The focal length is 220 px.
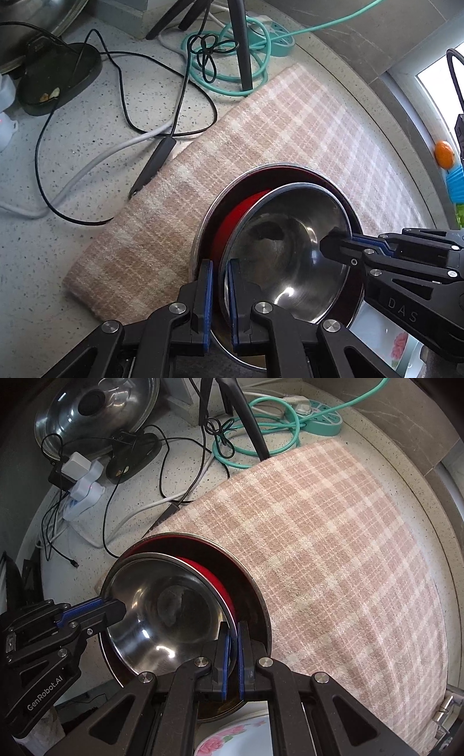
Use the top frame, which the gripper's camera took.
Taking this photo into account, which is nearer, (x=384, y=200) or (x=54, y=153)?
(x=54, y=153)

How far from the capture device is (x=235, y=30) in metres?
0.21

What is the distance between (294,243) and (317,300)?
0.172 feet

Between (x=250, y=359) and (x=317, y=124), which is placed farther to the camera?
(x=317, y=124)

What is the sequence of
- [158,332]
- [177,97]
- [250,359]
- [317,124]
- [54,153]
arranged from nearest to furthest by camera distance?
[158,332] → [250,359] → [54,153] → [177,97] → [317,124]

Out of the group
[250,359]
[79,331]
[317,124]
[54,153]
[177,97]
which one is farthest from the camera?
[317,124]

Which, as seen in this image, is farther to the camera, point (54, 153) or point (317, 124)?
point (317, 124)

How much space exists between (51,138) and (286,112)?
0.29m

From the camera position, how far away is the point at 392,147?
1.436 ft

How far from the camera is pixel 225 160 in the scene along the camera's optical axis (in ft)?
0.71

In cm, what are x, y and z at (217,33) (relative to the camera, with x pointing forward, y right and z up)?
(31.6, -2.0, 27.4)

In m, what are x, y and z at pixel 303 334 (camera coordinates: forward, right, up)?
(0.063, 0.027, -0.052)

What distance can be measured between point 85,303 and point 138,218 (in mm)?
92

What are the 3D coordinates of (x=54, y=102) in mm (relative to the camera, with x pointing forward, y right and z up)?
(189, -215, 114)

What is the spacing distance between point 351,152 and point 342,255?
0.21 meters

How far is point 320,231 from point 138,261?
15.1 cm

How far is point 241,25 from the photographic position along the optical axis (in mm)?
209

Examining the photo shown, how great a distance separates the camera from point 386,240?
13.4cm

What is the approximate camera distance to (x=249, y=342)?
6.0 centimetres

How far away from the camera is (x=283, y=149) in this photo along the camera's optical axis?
24.7cm

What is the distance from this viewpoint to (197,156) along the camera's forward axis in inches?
8.03

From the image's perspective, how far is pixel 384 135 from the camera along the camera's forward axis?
438mm

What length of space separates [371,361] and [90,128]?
29.1cm
